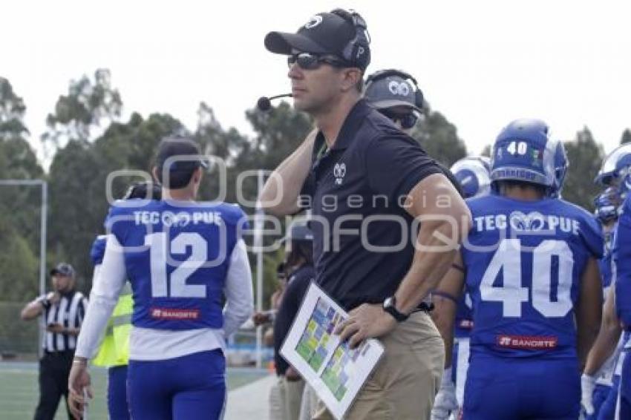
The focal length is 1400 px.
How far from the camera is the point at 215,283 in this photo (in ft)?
23.5

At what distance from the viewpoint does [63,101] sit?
6950cm

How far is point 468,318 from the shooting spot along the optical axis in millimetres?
7750

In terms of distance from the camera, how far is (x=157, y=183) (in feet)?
28.1

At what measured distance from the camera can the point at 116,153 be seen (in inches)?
2381

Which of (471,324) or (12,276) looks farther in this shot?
(12,276)

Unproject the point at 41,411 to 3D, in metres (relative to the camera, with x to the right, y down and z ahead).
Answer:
(-2.80, 2.05, 14.27)

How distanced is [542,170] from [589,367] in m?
1.04

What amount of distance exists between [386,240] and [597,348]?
6.95ft

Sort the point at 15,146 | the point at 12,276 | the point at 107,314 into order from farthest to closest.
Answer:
the point at 15,146
the point at 12,276
the point at 107,314

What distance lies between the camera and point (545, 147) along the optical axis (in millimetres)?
6430

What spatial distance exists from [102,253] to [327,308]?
4383 mm

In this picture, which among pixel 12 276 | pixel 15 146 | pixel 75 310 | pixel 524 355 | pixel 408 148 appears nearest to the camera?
pixel 408 148

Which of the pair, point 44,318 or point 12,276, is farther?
point 12,276

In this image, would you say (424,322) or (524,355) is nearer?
(424,322)

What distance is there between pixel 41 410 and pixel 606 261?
25.7 feet

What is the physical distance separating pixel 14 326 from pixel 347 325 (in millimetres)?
37476

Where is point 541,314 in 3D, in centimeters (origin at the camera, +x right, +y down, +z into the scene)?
(96, 44, 593)

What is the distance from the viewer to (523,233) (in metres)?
5.96

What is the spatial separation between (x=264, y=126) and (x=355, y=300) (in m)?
65.5

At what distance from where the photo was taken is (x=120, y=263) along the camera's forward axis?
7164 mm

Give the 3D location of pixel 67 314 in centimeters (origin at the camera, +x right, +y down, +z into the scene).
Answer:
(-272, 114, 1538)

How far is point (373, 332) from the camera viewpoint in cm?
456
